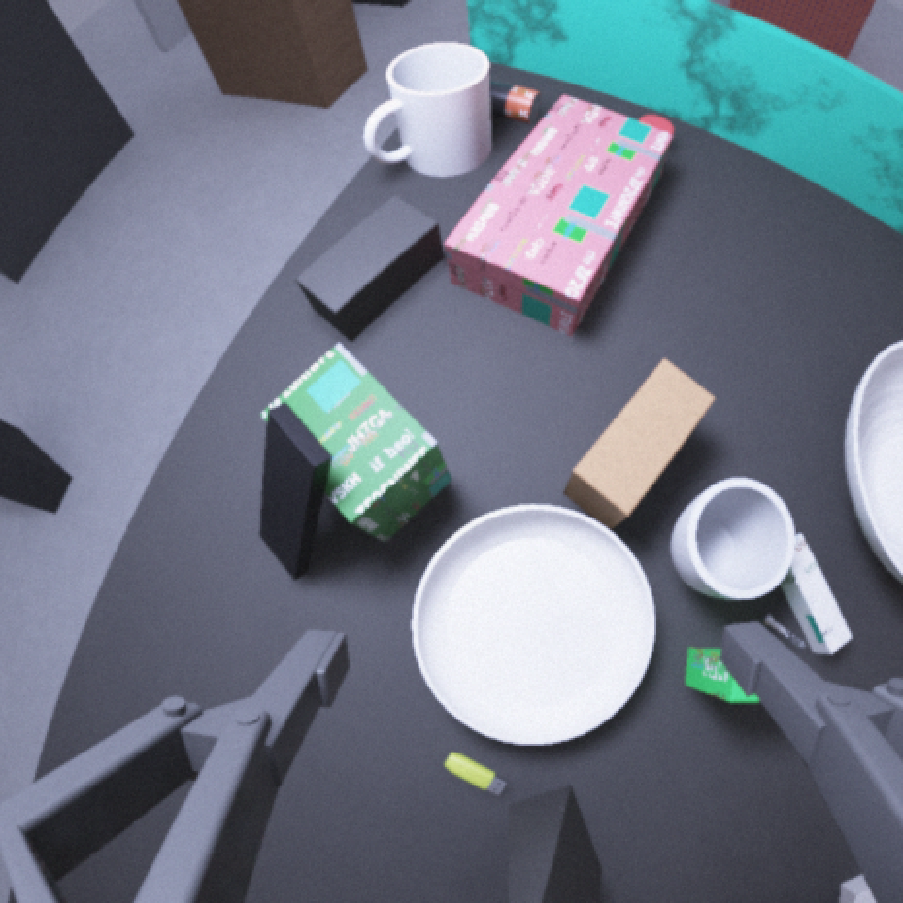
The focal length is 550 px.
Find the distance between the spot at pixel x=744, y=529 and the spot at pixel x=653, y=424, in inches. around 3.9 inches
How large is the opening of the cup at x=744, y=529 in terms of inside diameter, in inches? around 2.3 inches
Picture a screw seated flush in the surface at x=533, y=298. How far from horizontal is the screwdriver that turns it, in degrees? around 0°
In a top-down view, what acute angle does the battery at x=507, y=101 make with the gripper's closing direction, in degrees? around 24°
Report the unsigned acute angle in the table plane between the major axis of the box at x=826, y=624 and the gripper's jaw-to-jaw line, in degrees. around 63°
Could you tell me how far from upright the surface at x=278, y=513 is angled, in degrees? around 33°
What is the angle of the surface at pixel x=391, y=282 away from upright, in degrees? around 0°
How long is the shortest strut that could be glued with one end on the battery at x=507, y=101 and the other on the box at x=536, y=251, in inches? around 1.2 inches
